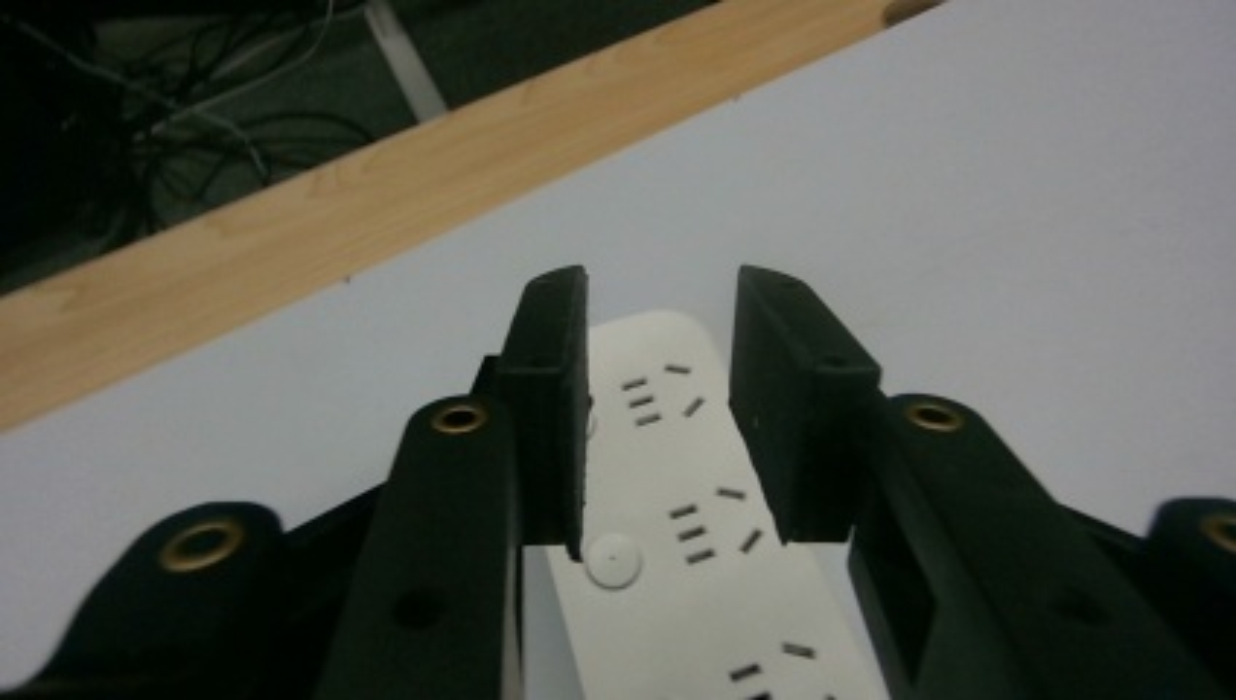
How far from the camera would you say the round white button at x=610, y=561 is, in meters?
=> Approximately 0.170 meters.
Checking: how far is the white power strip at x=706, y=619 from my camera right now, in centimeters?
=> The white power strip at x=706, y=619 sits about 16.3 centimeters away.
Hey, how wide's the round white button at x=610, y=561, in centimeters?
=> About 1.4 centimeters.
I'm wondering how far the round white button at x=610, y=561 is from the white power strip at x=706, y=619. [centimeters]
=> It's about 2.9 centimeters.
